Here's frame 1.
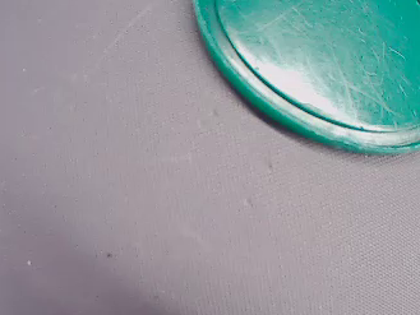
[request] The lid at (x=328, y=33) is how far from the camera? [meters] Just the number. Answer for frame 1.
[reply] 0.084
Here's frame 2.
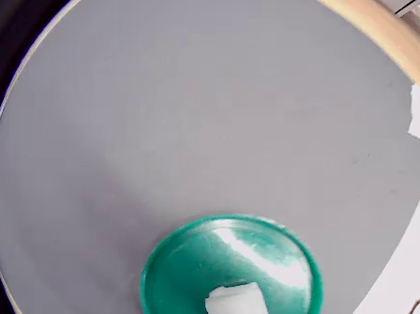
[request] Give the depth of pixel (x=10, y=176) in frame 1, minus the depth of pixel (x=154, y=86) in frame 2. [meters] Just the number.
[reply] -0.042
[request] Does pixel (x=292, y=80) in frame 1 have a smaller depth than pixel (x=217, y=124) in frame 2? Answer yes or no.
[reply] Yes.
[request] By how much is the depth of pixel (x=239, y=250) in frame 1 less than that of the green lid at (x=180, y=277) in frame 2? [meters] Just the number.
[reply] 0.031
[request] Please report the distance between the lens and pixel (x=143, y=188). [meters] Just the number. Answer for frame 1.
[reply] 0.079
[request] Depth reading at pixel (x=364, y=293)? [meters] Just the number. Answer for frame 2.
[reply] 0.107
